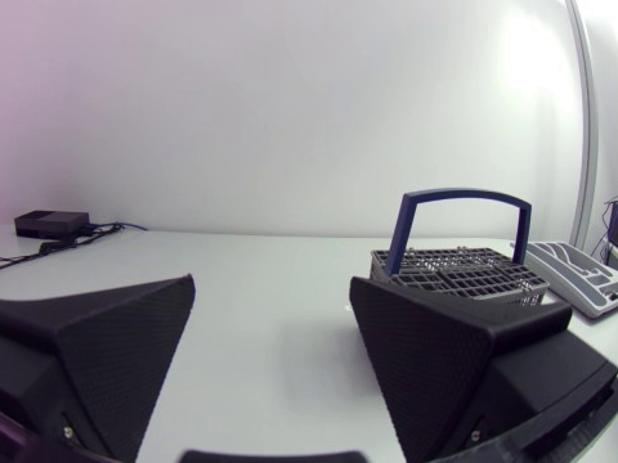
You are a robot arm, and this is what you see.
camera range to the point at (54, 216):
59.3 centimetres
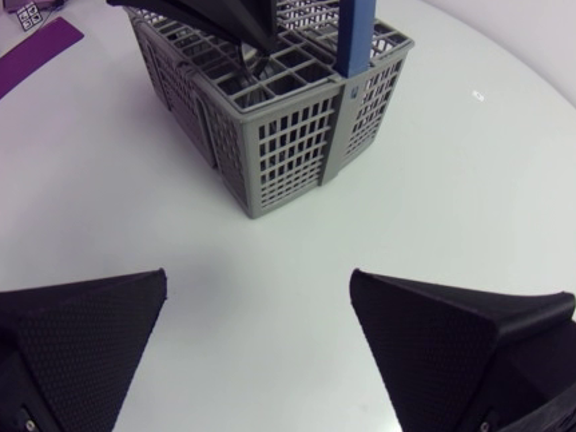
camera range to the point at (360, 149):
26.1 centimetres
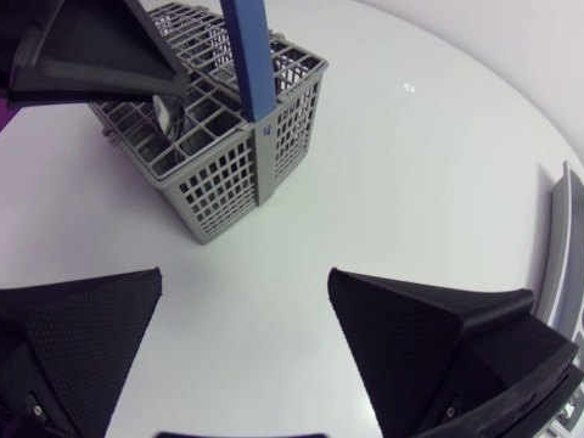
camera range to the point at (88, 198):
24.7 centimetres
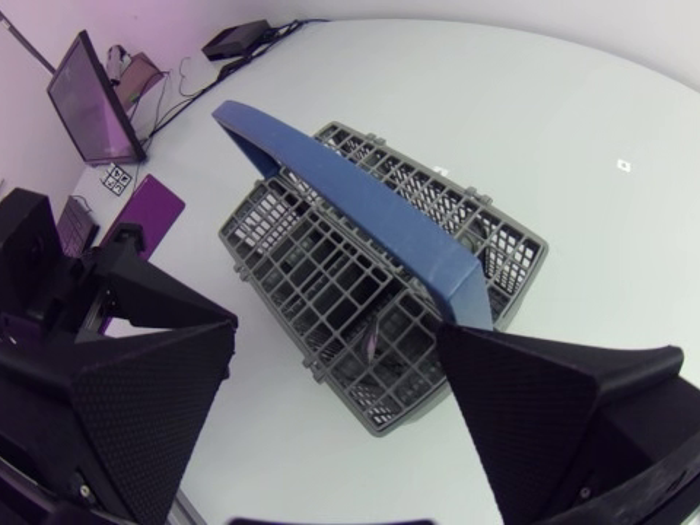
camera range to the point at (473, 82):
40.9 centimetres
